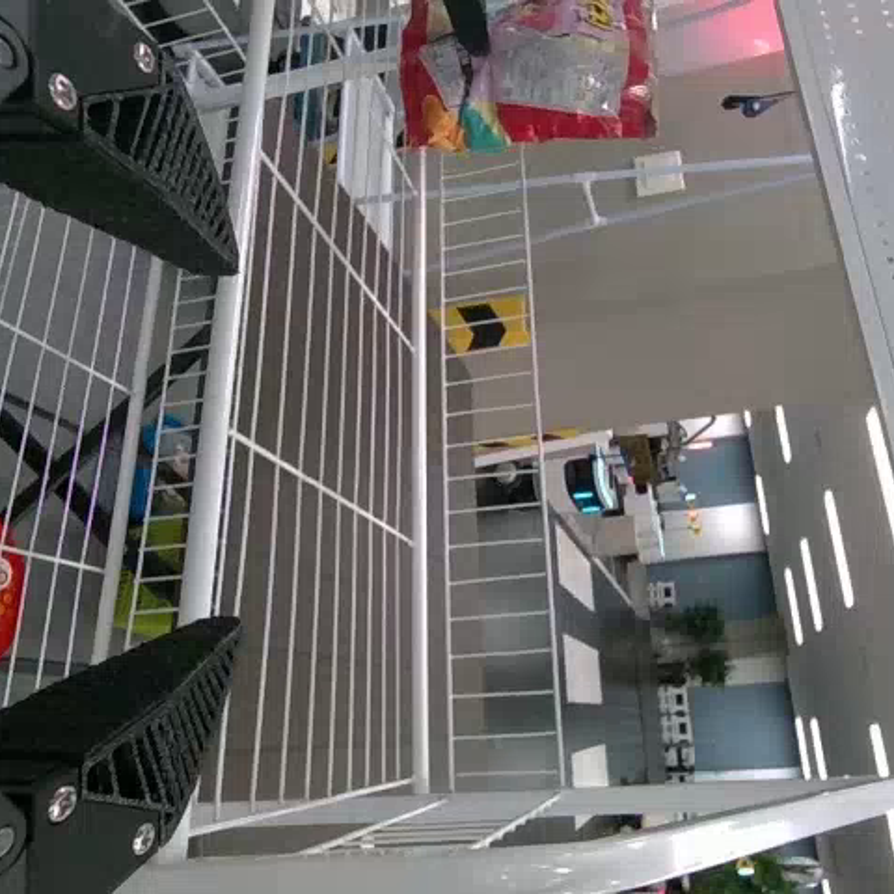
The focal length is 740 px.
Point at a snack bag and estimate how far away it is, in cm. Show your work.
Position in the image: (567, 69)
Endpoints: (401, 75), (652, 75)
Size in the image = 652 - 401 = 251 px
Actual size ≈ 20.6 cm
Depth = focal length × actual size / size in the image = 740 × 20.6 / 251 = 60.7 cm
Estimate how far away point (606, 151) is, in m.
1.901
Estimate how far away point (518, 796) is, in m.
0.473
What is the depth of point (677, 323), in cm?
182.0
